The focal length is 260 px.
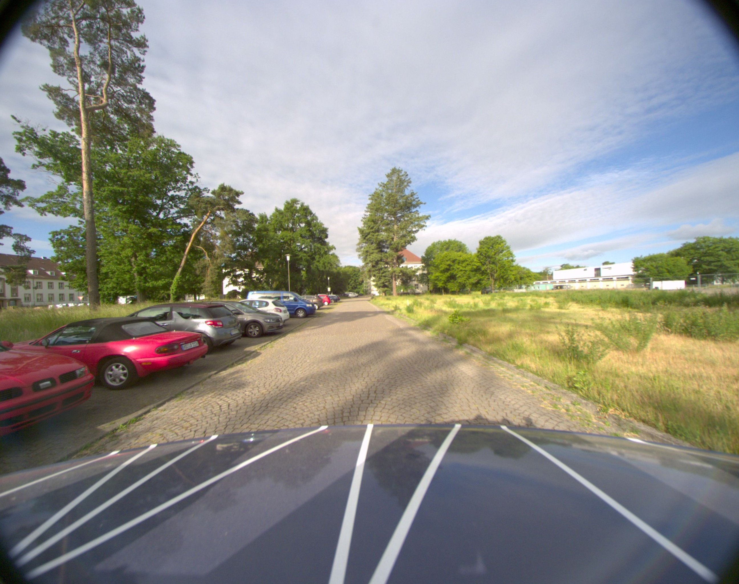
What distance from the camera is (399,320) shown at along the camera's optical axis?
636 inches

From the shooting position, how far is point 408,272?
5618 centimetres

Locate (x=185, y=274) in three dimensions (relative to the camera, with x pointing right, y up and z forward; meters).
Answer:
(-28.99, 3.22, 40.57)

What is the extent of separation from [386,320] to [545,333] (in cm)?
844

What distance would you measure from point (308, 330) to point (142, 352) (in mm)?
8089

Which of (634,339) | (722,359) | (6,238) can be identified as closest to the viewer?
(722,359)

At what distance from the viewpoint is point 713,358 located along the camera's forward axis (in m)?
5.46

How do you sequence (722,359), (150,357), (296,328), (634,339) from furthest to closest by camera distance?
1. (296,328)
2. (634,339)
3. (722,359)
4. (150,357)

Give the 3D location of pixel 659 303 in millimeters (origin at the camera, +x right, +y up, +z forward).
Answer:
(15139, -449, 13602)

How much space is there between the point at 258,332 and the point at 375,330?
4826mm

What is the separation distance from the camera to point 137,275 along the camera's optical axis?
37174 mm

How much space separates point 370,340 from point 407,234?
183 ft

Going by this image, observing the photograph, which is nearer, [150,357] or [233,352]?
[150,357]

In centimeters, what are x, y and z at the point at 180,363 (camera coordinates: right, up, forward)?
(-370, -133, 503)

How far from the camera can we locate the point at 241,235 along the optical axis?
52441 mm

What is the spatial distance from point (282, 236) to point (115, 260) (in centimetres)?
3139

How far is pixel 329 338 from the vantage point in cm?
976

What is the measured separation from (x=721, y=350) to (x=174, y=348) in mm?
11817

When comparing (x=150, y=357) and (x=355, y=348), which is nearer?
(x=150, y=357)

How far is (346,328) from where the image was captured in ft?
40.1

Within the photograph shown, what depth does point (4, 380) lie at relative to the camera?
10.0 ft

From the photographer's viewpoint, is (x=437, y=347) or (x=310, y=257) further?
(x=310, y=257)

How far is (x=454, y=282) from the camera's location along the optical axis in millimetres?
64381
